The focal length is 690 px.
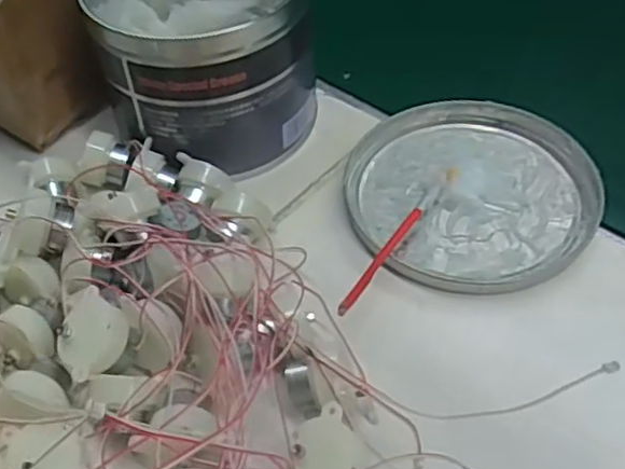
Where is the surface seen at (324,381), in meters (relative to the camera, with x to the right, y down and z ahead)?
(0.005, 0.062, 0.294)

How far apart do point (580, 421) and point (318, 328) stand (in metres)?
0.119

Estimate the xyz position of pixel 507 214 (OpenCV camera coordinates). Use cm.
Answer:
(10.3, -1.1, 38.7)

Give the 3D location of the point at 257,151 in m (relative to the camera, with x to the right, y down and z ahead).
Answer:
(-0.033, -0.049, 0.406)

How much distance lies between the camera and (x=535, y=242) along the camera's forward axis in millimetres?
377

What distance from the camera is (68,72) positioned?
41.9 centimetres

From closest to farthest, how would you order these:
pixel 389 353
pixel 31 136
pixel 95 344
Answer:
pixel 95 344 < pixel 389 353 < pixel 31 136

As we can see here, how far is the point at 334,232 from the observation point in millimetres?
386

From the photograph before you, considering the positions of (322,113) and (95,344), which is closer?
(95,344)

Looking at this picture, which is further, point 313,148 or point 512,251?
point 313,148

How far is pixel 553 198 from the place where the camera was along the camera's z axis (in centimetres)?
39.3

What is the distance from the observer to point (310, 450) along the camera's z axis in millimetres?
281

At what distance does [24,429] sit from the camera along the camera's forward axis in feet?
0.937

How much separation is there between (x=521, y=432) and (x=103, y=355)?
7.26 inches

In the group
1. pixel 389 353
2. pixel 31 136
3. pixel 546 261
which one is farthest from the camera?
pixel 31 136

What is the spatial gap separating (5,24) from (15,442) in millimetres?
226

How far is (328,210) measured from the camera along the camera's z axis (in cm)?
39.6

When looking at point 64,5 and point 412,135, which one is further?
point 412,135

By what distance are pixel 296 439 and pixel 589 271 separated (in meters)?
0.179

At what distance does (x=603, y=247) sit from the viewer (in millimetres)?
373

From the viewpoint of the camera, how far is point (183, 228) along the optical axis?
1.173 feet

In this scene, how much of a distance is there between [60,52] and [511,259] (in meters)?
0.284

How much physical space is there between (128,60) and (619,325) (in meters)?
0.277
